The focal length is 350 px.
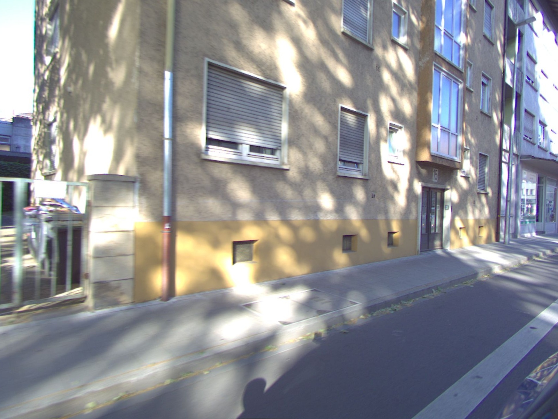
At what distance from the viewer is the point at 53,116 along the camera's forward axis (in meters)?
9.03

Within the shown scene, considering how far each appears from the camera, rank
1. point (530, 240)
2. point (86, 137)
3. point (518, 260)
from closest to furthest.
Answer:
1. point (86, 137)
2. point (518, 260)
3. point (530, 240)

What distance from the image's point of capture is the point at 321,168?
712 cm

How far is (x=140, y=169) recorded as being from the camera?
4564 mm

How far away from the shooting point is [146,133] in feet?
15.1

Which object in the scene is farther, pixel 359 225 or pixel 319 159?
pixel 359 225

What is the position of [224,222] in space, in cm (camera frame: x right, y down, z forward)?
(-88, 20, 554)

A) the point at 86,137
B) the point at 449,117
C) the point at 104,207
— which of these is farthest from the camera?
the point at 449,117

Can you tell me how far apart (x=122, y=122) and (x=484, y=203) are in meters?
13.6

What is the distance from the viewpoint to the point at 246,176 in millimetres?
5804

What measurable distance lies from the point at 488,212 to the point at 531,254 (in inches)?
129

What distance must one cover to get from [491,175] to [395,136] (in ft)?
23.5

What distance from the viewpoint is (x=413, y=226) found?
32.7ft

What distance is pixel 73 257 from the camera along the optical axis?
4173mm

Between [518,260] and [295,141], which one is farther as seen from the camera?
[518,260]

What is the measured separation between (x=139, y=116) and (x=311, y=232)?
3882 millimetres

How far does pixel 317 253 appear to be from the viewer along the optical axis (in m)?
7.14

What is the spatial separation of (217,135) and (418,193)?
678 cm

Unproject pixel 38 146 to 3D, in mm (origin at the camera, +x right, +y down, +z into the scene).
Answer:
(-7804, -1957, 10773)

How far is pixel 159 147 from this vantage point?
4.74 meters

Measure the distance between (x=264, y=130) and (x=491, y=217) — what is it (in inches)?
481

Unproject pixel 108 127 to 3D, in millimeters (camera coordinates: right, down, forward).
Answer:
(-2754, -1268, 5428)

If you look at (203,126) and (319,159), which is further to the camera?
(319,159)
